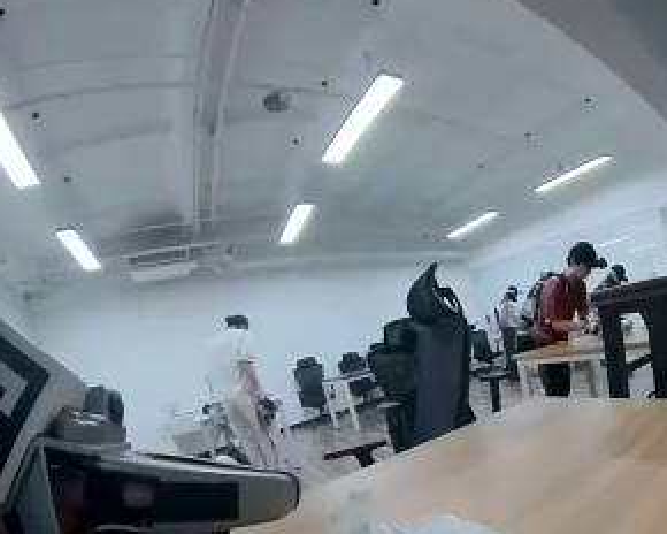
If I'm looking through this camera, how far away is the spot at (518, 100)? Measure in metres. Leave out the unit.
3.97
If I'm looking through this camera, how far away is the spot at (309, 390)? Measure in metres. Leave out the unit.
5.73
If I'm looking through this camera, how far away is the spot at (428, 77)? Measure in metres. Leave out the unit.
3.70
If I'm looking through this camera, how far away is the spot at (576, 120)? Measure in metres. Leave out the unit.
4.34
If I'm looking through this camera, how far away is the spot at (661, 208)? Measure in metres. Leave out the unit.
3.67
If I'm looking through this camera, how far away is the spot at (442, 148)? Measure in metres. Leave out the unit.
4.97
In this picture, how far from the camera is the spot at (348, 206)? Measure in metres. Leave out the unit.
6.37
